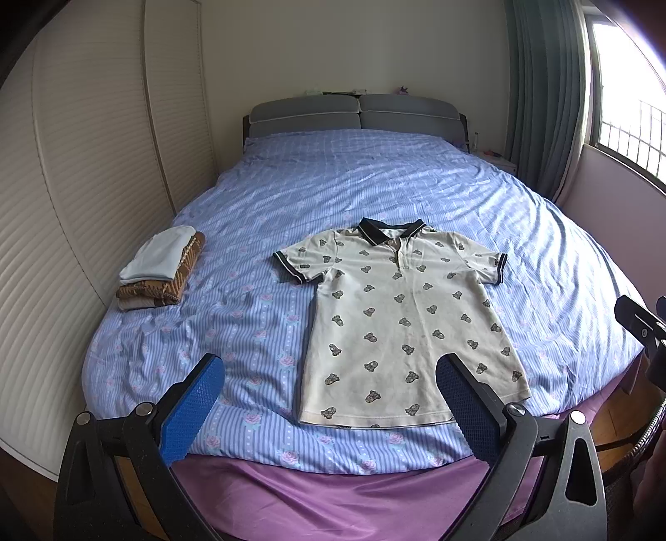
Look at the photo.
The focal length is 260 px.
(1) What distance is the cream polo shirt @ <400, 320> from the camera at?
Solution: roughly 17.5 inches
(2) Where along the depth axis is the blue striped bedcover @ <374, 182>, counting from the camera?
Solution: roughly 35.4 inches
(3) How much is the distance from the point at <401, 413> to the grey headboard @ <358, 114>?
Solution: roughly 82.0 inches
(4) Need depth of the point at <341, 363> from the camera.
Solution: roughly 15.2 inches
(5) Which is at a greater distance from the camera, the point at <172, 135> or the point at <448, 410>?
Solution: the point at <172, 135>
